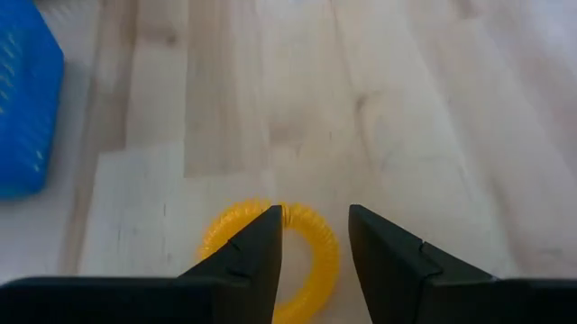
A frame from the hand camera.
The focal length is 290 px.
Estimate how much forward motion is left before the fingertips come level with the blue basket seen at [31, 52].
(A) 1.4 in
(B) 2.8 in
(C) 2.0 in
C
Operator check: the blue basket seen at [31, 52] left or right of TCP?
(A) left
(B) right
A
